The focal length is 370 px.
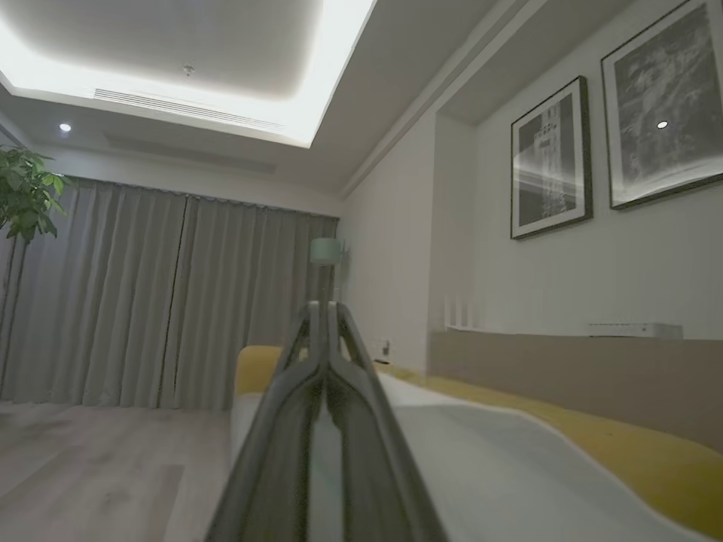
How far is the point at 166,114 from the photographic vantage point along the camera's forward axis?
270.2 cm

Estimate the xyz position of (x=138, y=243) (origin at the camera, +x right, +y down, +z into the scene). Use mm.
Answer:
(-2077, -262, 3231)

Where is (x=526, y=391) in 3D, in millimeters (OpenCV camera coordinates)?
(576, 422, 1324)

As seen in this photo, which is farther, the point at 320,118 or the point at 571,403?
the point at 320,118

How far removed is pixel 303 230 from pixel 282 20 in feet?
6.78

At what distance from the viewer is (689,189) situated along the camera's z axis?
3.889 feet

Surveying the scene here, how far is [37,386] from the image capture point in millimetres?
2749

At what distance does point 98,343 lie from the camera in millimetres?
2983

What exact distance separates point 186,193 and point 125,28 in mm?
1582

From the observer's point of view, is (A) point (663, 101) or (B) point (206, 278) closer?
(A) point (663, 101)

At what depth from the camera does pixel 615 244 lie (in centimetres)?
139.0

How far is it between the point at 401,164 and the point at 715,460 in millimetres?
2246

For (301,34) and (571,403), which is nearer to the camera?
(571,403)

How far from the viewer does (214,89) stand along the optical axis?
8.569 feet

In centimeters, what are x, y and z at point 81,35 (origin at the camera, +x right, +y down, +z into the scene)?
(-171.8, -146.7, 208.1)

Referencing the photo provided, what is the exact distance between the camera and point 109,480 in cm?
161.3

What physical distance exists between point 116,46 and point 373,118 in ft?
5.75

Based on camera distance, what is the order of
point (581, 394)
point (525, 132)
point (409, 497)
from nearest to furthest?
point (409, 497), point (581, 394), point (525, 132)

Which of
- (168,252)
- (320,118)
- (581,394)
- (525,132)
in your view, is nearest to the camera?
(581,394)

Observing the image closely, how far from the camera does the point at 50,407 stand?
2.63 metres

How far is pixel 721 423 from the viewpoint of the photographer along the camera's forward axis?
80.2 centimetres

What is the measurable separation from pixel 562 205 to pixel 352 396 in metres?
1.77

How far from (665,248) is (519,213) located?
2.257 ft
